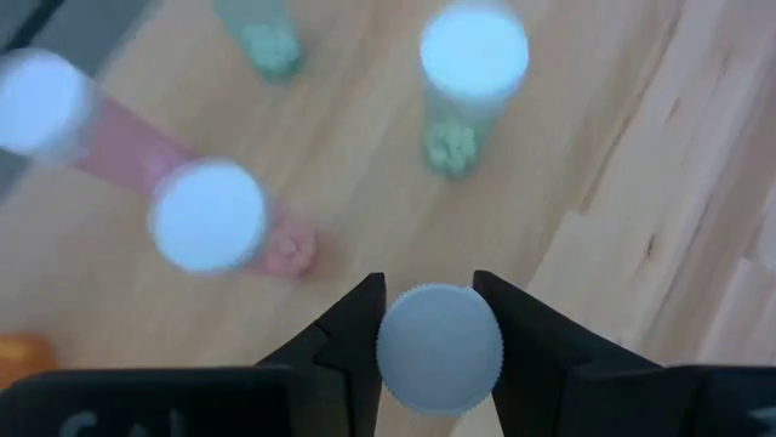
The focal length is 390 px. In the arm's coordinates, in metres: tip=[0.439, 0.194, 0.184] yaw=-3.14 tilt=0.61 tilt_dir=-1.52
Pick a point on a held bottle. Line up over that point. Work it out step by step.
Held bottle: at (439, 348)
Going straight down, the gripper lands at: (428, 290)
Offset right in the image ≈ 0.000 m
Offset up in the image ≈ -0.014 m
Image right, in the arm's axes = (cos(yaw), sin(yaw)) = (cos(-3.14), sin(-3.14)) = (-1.000, -0.002)
Image up, in the arm's axes = (-sin(yaw), cos(yaw)) = (0.002, -1.000)
Move = offset right · image right + offset up · image up = 0.000 · (-1.000, -0.002) + (-0.014) · (0.002, -1.000) = (0.000, 0.014) m
Goal = tip + move = (0.439, 0.194) + (0.000, 0.014) = (0.439, 0.208) m
Length of the move = √(0.000² + 0.014²) = 0.014 m
Lined up before moving (within 0.02 m)? 0.014 < 0.02, so yes
